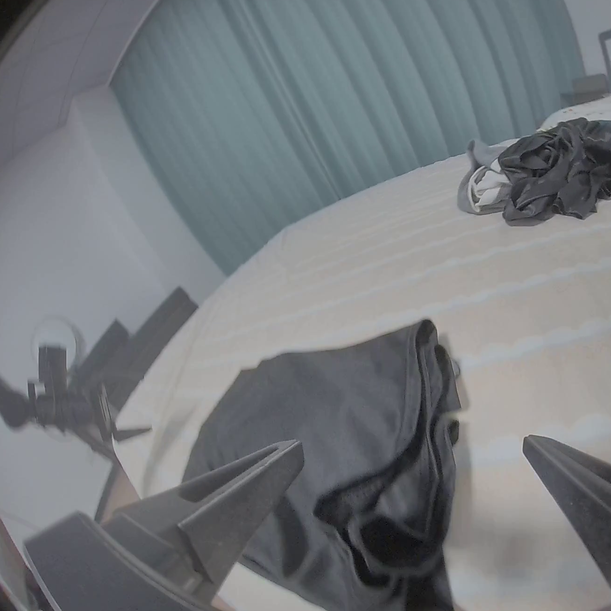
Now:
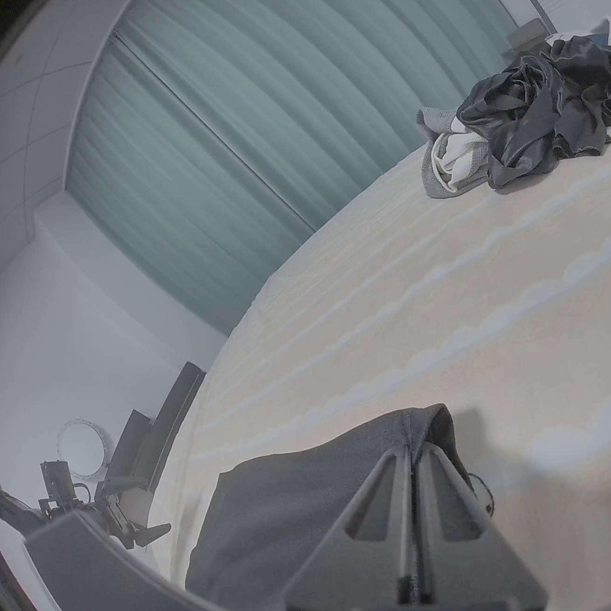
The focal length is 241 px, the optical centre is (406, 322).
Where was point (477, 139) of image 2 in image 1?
[505, 181]
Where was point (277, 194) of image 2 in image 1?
[315, 153]
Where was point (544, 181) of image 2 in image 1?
[538, 225]
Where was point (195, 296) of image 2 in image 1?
[205, 226]
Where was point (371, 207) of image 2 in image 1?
[405, 196]
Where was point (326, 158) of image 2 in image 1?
[371, 135]
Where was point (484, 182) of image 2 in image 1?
[500, 212]
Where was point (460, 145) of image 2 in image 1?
[492, 181]
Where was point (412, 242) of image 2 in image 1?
[438, 237]
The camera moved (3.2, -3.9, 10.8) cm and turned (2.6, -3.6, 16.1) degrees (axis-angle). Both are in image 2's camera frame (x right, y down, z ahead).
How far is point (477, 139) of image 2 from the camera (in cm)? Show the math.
Same point in image 1: (505, 181)
Lens distortion: too large to triangulate
Estimated depth ~ 22.4 cm
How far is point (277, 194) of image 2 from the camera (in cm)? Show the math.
Same point in image 1: (315, 153)
Lens distortion: too large to triangulate
Estimated depth ~ 132.6 cm
